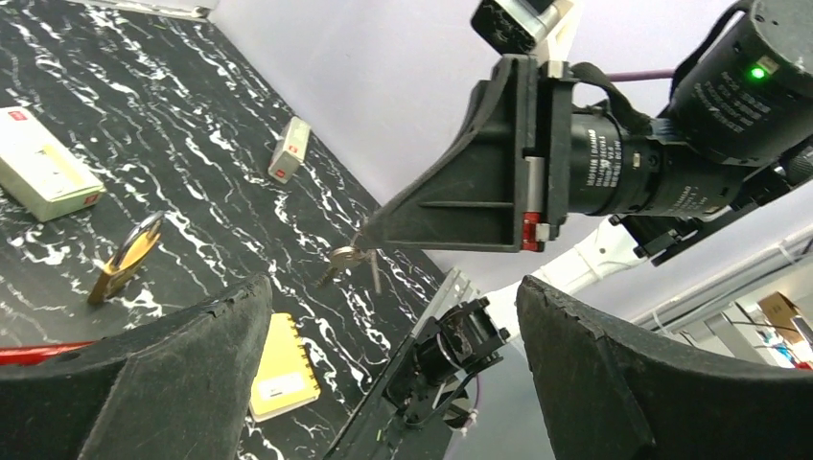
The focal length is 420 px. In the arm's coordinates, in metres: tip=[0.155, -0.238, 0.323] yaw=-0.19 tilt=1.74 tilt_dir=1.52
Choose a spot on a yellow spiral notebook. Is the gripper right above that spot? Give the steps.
Yellow spiral notebook: pixel (286, 385)
Spot straight below the gripper: below the image
Offset right in the image ≈ 0.097 m
Offset up in the image ≈ 0.141 m
Image right, in the arm's axes = (cos(yaw), sin(yaw)) = (cos(-0.19), sin(-0.19)) = (0.982, -0.189)
Image up, in the arm's axes = (-sin(yaw), cos(yaw)) = (0.189, 0.982)
Move = offset right · image right + offset up · image up = 0.097 · (0.982, -0.189) + 0.141 · (0.189, 0.982) = (0.122, 0.120) m
Target = tip + move = (0.155, -0.238) + (0.122, 0.120) = (0.277, -0.118) m
Length of the move = √(0.122² + 0.120²) = 0.171 m
Lined up (within 0.02 m)? 0.171 ≥ 0.02, so no
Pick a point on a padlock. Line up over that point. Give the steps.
Padlock: pixel (120, 268)
Spot straight below the gripper: below the image
Offset right in the image ≈ -0.095 m
Offset up in the image ≈ 0.157 m
Image right, in the arm's axes = (cos(yaw), sin(yaw)) = (cos(-0.19), sin(-0.19)) = (0.982, -0.189)
Image up, in the arm's axes = (-sin(yaw), cos(yaw)) = (0.189, 0.982)
Move = offset right · image right + offset up · image up = -0.095 · (0.982, -0.189) + 0.157 · (0.189, 0.982) = (-0.064, 0.172) m
Target = tip + move = (0.155, -0.238) + (-0.064, 0.172) = (0.091, -0.066) m
Length of the move = √((-0.064)² + 0.172²) = 0.184 m
Lined up already (within 0.02 m)? 0.184 ≥ 0.02, so no
